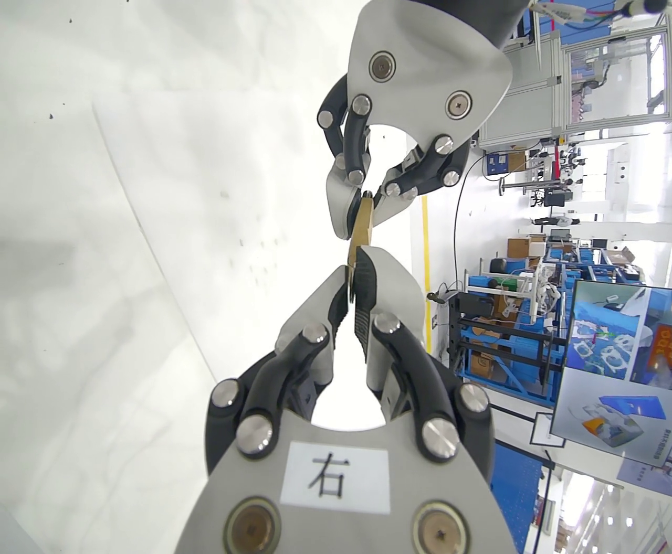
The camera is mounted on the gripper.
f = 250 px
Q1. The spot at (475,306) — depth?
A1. 2.27 metres.

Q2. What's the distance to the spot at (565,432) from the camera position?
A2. 1.93 metres.

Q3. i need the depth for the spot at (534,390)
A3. 2.52 metres.

